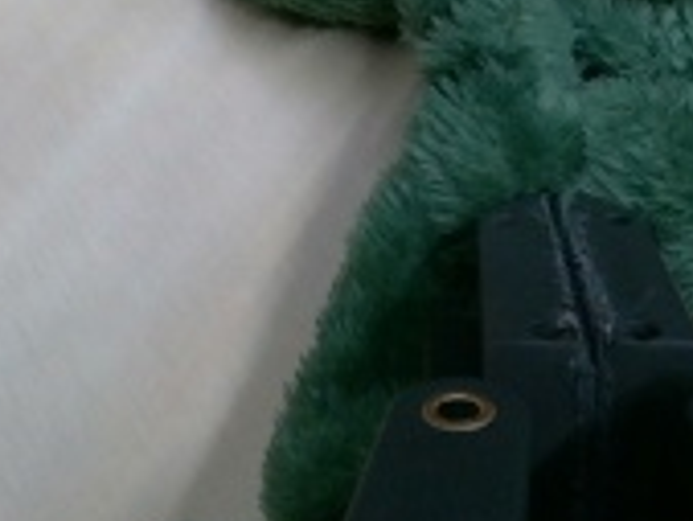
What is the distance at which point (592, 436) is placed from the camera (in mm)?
75

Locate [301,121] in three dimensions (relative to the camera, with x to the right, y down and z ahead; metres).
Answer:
(-0.006, -0.019, 0.124)

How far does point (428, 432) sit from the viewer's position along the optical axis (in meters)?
0.067

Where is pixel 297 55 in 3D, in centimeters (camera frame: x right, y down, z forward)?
(-0.6, -2.9, 12.7)

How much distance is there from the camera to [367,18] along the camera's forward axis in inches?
4.76

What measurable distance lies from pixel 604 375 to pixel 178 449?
0.178ft

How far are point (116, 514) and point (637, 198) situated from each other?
68mm

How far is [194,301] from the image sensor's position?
0.373 feet

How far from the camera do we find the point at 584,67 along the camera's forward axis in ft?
0.339

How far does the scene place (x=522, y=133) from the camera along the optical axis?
3.78 inches

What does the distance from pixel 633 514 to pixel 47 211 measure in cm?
7.9

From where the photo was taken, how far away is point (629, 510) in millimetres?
74

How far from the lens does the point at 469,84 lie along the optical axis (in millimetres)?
97

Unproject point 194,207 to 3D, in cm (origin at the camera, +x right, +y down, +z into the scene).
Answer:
(-1.9, -0.7, 11.8)

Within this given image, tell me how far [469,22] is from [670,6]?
0.028 metres

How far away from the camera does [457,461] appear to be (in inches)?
2.52

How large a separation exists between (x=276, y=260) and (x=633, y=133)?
1.88 inches

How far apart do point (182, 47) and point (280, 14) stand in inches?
0.56
